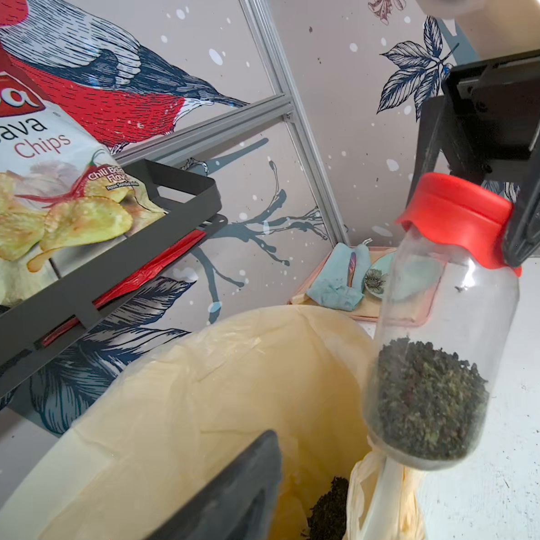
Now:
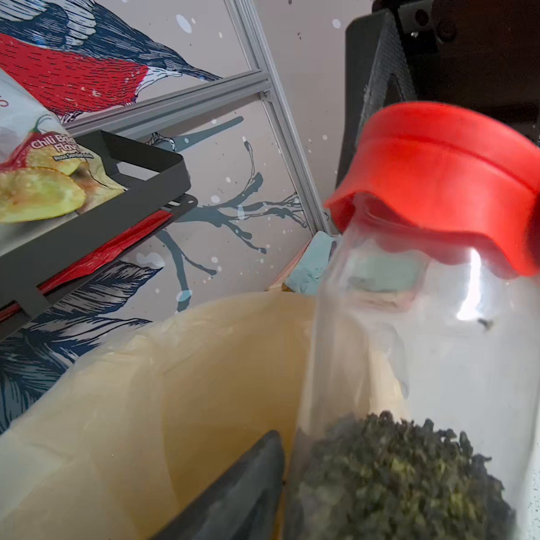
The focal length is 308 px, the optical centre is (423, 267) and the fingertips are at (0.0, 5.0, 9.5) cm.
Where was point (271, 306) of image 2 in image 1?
[293, 317]
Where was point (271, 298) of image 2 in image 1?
[294, 310]
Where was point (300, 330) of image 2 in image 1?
[319, 339]
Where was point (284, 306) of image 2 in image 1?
[305, 317]
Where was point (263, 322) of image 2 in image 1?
[286, 333]
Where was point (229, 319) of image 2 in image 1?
[256, 330]
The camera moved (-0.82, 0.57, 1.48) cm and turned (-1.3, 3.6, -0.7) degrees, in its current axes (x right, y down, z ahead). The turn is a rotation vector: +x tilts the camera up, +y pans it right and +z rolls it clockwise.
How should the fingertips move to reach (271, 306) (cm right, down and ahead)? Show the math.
In image 1: (293, 317)
Lens distortion: small
With the camera's turn undone = (293, 317) rotated by (1.3, -3.6, 0.7) degrees = (269, 309)
Parallax in y = 309 - 306 = 3 px, too small to triangulate
Depth ≈ 28.7 cm
Right of the camera ≈ -14.2 cm
Down from the camera ≈ 3.4 cm
From the fingertips = (right, down, depth) - fingertips = (-14.2, 3.4, 28.7) - (0.0, 5.0, 9.5) = (-14.2, -1.6, 19.2) cm
If I closed now, would that point be between the fingertips? no
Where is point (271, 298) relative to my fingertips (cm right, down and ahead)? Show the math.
In image 1: (294, 310)
Lens distortion: small
With the camera's turn undone = (294, 310) rotated by (1.3, -3.6, 0.7) degrees = (271, 302)
Parallax in y = 302 - 298 = 4 px, too small to triangulate
Depth ≈ 28.3 cm
Right of the camera ≈ -14.0 cm
Down from the camera ≈ 2.7 cm
From the fingertips = (right, down, depth) - fingertips = (-14.0, 2.7, 28.3) - (0.0, 5.0, 9.5) = (-14.0, -2.3, 18.8) cm
If I closed now, would that point be between the fingertips? no
